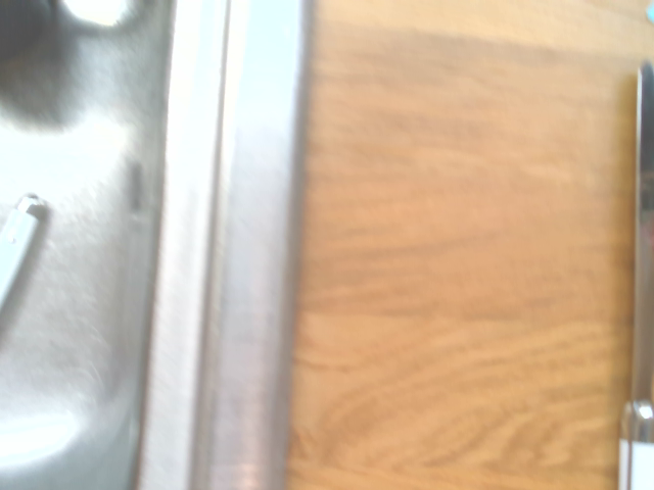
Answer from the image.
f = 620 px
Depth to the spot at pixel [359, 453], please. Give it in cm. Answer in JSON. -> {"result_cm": 20.0}
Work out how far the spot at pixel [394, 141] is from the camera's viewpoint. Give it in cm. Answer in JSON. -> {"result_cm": 20.7}
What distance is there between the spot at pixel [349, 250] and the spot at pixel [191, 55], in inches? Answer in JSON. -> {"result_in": 3.1}
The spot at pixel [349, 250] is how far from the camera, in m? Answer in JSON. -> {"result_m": 0.202}
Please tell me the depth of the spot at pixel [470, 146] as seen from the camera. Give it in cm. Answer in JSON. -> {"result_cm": 21.2}
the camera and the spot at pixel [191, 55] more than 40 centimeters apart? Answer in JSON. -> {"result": false}
